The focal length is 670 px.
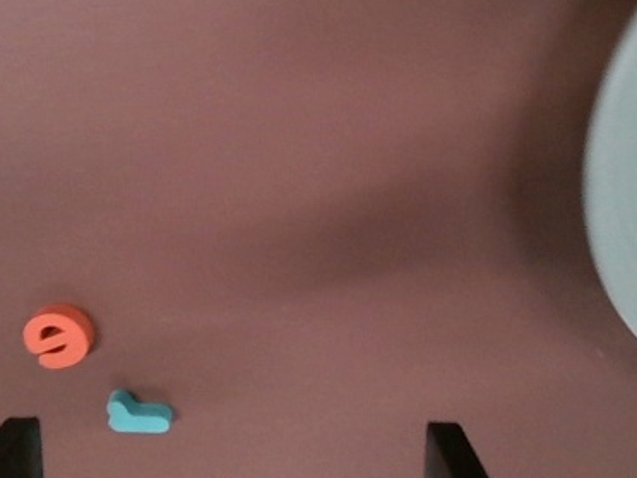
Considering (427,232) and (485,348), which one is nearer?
(427,232)

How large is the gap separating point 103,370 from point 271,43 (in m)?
0.153

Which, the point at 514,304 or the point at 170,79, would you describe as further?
the point at 514,304

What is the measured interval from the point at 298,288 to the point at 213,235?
39mm

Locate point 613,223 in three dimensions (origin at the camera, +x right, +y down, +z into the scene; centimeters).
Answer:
(9.9, -0.5, 22.7)

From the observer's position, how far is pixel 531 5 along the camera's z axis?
208 mm

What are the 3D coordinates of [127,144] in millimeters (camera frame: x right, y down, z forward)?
(-68, -33, 230)

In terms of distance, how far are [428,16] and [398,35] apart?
0.037 feet

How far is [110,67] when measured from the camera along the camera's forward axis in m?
0.217

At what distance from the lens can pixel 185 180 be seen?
9.31 inches

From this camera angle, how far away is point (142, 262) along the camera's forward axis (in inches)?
9.91

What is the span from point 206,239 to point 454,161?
0.310 ft

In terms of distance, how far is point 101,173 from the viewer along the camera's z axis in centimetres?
23.5

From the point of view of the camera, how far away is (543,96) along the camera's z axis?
0.222 metres

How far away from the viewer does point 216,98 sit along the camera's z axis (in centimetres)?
22.2

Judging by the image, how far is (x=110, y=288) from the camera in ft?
0.843

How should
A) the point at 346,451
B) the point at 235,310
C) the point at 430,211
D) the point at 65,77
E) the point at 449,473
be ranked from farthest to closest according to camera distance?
the point at 346,451 → the point at 235,310 → the point at 430,211 → the point at 65,77 → the point at 449,473

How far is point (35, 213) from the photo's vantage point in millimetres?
242

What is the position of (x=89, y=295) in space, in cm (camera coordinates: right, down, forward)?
(-9.0, 2.2, 25.8)

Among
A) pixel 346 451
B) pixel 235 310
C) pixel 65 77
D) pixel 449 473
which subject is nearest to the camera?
pixel 449 473

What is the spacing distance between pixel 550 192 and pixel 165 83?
140 mm

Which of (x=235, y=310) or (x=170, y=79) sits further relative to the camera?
(x=235, y=310)
